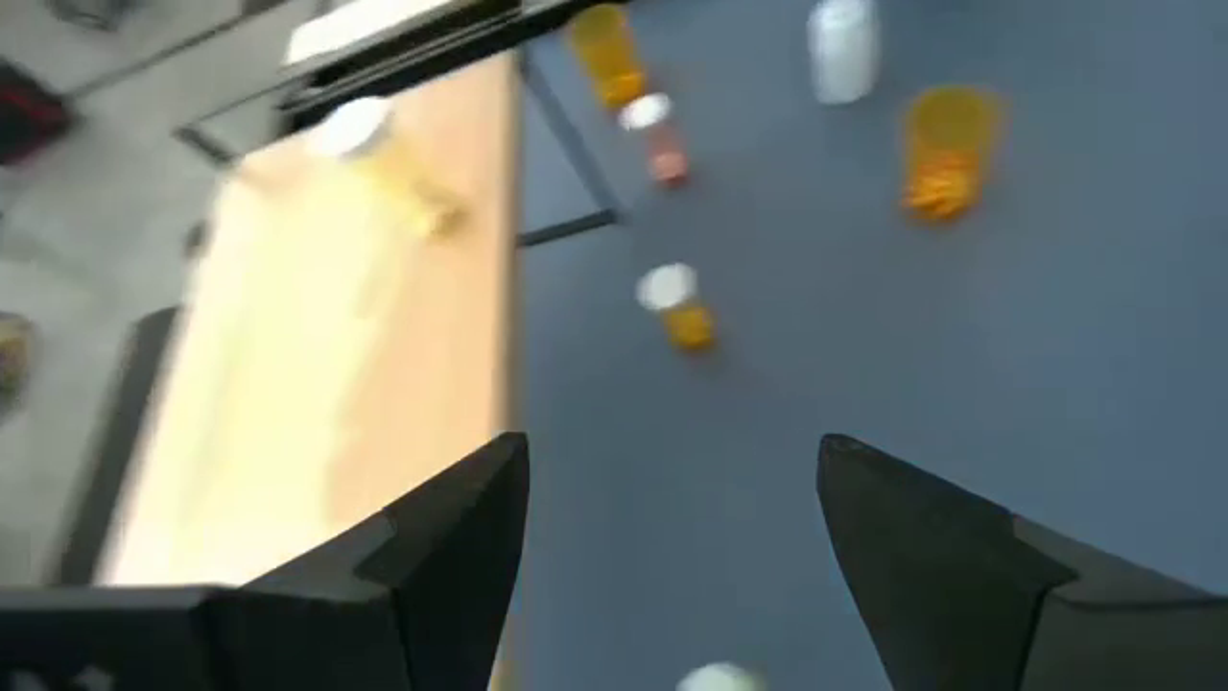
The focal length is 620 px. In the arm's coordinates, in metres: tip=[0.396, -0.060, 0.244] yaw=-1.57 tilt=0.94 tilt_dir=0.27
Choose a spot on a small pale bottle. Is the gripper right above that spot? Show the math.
Small pale bottle: at (666, 290)
Going straight down, the gripper lands at: (804, 627)
Error right in the picture ~ -0.041 m
Error up in the picture ~ 0.156 m
Picture right, in the arm's axes = (cos(yaw), sin(yaw)) = (cos(-1.57), sin(-1.57)) = (0.001, -1.000)
Picture up, in the arm's axes = (-sin(yaw), cos(yaw)) = (1.000, 0.001)
Move = error right * picture right + error up * picture up = -0.041 * (0.001, -1.000) + 0.156 * (1.000, 0.001) = (0.156, 0.041) m
Goal = tip + move = (0.396, -0.060) + (0.156, 0.041) = (0.552, -0.019) m
Distance to move = sqrt(0.156**2 + 0.041**2) = 0.161 m
Lined up (within 0.02 m)? 0.161 >= 0.02, so no
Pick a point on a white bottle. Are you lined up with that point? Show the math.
White bottle: at (858, 48)
Going straight down, the gripper lands at: (804, 627)
Error right in the picture ~ 0.084 m
Error up in the picture ~ 0.309 m
Picture right, in the arm's axes = (cos(yaw), sin(yaw)) = (cos(-1.57), sin(-1.57)) = (0.001, -1.000)
Picture up, in the arm's axes = (-sin(yaw), cos(yaw)) = (1.000, 0.001)
Move = error right * picture right + error up * picture up = 0.084 * (0.001, -1.000) + 0.309 * (1.000, 0.001) = (0.309, -0.084) m
Goal = tip + move = (0.396, -0.060) + (0.309, -0.084) = (0.705, -0.144) m
Distance to move = sqrt(0.309**2 + (-0.084)**2) = 0.320 m
Lined up (within 0.02 m)? 0.320 >= 0.02, so no
